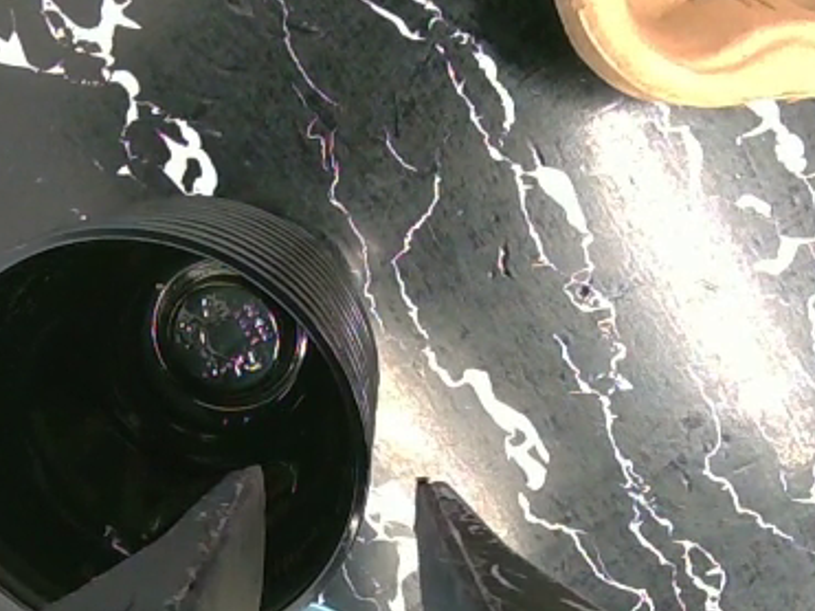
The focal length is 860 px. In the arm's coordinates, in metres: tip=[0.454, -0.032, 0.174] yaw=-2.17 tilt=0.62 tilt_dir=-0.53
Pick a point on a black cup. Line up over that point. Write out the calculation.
Black cup: at (148, 354)
Going straight down, the gripper lands at: (369, 330)
Offset right in the picture ~ -0.065 m
Offset up in the picture ~ 0.000 m
Picture right, in the arm's axes = (cos(yaw), sin(yaw)) = (cos(-2.17), sin(-2.17)) = (-0.564, -0.826)
Picture up, in the arm's axes = (-sin(yaw), cos(yaw)) = (0.826, -0.564)
Move = offset right * picture right + offset up * picture up = -0.065 * (-0.564, -0.826) + 0.000 * (0.826, -0.564) = (0.037, 0.054) m
Target = tip + move = (0.454, -0.032) + (0.037, 0.054) = (0.491, 0.022) m
Distance to move = sqrt(0.037**2 + 0.054**2) = 0.065 m
Lined up before the move (within 0.02 m)? 0.065 >= 0.02, so no
